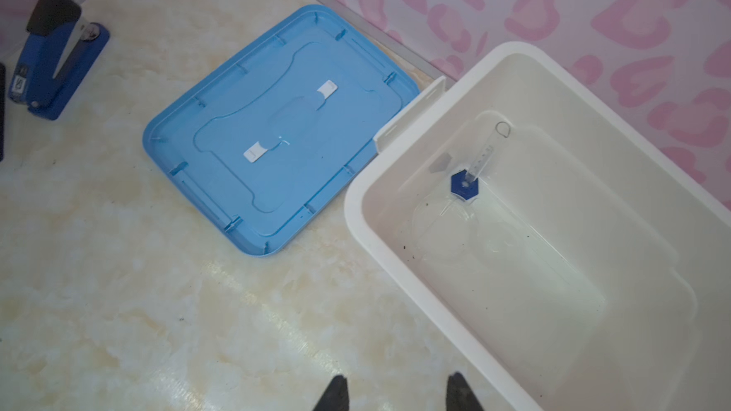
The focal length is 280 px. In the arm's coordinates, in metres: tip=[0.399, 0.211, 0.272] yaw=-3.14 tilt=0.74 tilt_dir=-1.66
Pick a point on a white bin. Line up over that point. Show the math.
White bin: at (614, 300)
Going straight down, the gripper lands at: (375, 335)
Gap right in the image ≈ 0.314 m
Gap up in the image ≈ 0.039 m
Image right, in the arm's axes = (cos(yaw), sin(yaw)) = (cos(-3.14), sin(-3.14)) = (-1.000, -0.002)
Image up, in the arm's axes = (-sin(yaw), cos(yaw)) = (0.002, -1.000)
Move = gap right * image right + gap up * image up = 0.314 * (-1.000, -0.002) + 0.039 * (0.002, -1.000) = (-0.314, -0.040) m
New position = tip + move = (0.399, 0.211) + (-0.314, -0.040) = (0.085, 0.171) m
Length of the move = sqrt((-0.314)^2 + (-0.040)^2) = 0.317 m
Lined up to begin with (within 0.02 m)? 0.317 >= 0.02, so no
